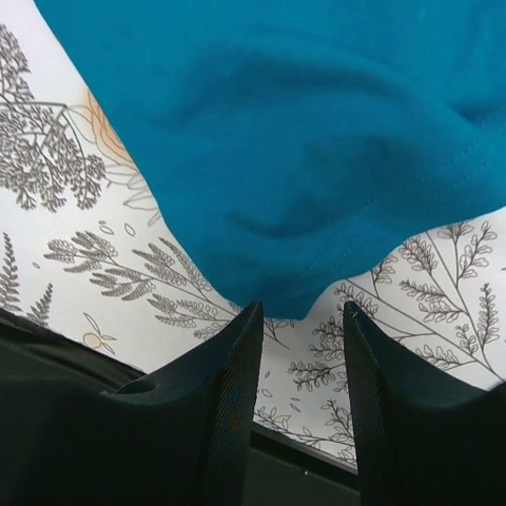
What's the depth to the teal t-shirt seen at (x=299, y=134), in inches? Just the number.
5.7
